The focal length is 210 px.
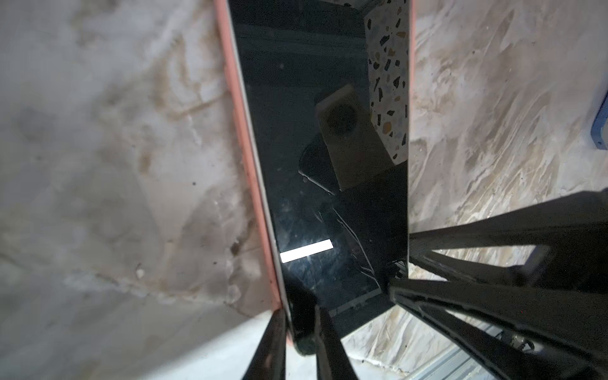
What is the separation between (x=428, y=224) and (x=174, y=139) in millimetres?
154

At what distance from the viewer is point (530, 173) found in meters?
0.197

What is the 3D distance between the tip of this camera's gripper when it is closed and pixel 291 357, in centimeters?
4.1

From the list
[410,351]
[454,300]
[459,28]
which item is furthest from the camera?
[410,351]

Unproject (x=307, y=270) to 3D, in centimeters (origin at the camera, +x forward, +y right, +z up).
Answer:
(9.2, 0.3, -2.9)

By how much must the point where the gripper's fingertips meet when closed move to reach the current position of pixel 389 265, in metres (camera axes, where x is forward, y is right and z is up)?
(0.017, 0.048, 0.019)

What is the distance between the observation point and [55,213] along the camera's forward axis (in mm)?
62

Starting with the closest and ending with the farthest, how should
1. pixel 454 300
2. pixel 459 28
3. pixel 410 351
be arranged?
1. pixel 454 300
2. pixel 459 28
3. pixel 410 351

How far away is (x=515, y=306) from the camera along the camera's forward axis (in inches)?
2.94

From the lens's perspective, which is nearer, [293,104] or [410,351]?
[293,104]

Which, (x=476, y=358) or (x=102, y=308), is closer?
(x=102, y=308)

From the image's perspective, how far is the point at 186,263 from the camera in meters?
0.082

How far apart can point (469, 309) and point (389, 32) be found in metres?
0.109

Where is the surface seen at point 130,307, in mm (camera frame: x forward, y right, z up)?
(77, -61, -36)

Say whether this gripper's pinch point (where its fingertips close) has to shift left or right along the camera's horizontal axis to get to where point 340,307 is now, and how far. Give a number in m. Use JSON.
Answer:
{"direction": "right", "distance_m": 0.020}

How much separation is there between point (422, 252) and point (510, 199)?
5.61 inches

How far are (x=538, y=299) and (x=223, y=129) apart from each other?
12.2cm

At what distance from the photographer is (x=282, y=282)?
0.291 feet

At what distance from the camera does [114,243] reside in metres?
0.070

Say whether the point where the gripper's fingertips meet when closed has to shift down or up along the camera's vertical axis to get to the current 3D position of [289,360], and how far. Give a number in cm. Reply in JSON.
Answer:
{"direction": "down", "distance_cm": 3.4}

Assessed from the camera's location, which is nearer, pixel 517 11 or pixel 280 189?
pixel 280 189

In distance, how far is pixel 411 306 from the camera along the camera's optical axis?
0.352 feet

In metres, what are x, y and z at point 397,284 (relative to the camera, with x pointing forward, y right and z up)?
(0.105, 0.048, -0.039)

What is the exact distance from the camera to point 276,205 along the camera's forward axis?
3.21 inches

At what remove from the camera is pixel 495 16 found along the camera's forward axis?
123mm

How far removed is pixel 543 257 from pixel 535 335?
45mm
